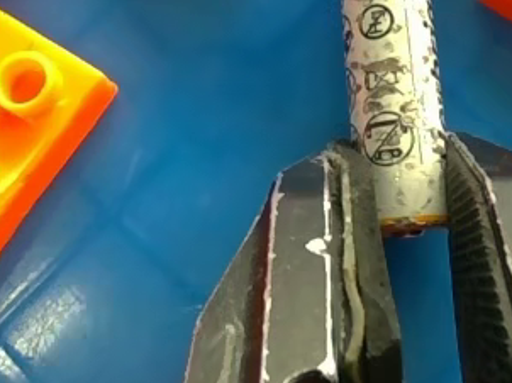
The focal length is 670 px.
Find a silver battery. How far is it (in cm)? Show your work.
Position in the image: (385, 44)
Endpoints: (348, 78), (437, 69)
Span in pixels = √((437 - 348)² + (78 - 69)²) = 89 px
True span ≈ 1.3 cm
Depth = focal length · true span / span in pixels = 670 · 1.3 / 89 = 9.8 cm
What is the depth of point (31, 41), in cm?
9.9
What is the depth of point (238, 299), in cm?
6.4
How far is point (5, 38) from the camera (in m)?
0.099
